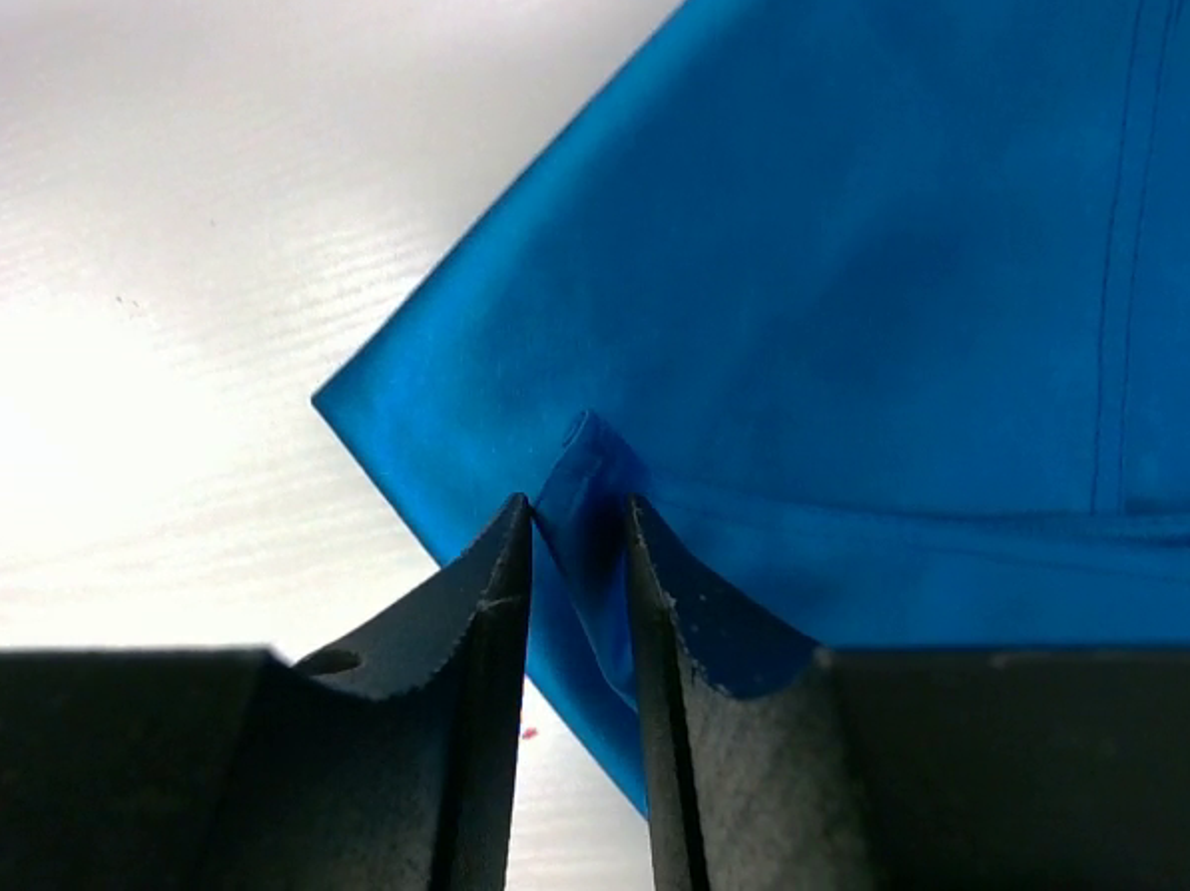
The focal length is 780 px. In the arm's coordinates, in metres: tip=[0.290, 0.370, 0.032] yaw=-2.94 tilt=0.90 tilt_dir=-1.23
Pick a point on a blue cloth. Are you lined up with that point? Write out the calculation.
Blue cloth: pixel (864, 268)
Spot straight below the gripper: (567, 520)
Error right in the image ≈ 0.058 m
Error up in the image ≈ 0.050 m
Image right, in the arm's axes = (cos(yaw), sin(yaw)) = (cos(-2.94), sin(-2.94)) = (-0.980, -0.200)
Image up, in the arm's axes = (-sin(yaw), cos(yaw)) = (0.200, -0.980)
Move = error right × image right + error up × image up = 0.058 × (-0.980, -0.200) + 0.050 × (0.200, -0.980) = (-0.047, -0.061) m
Target = tip + move = (0.290, 0.370) + (-0.047, -0.061) = (0.243, 0.309) m
Distance to move = √((-0.047)² + (-0.061)²) = 0.077 m
Lined up (within 0.02 m)? 0.077 ≥ 0.02, so no
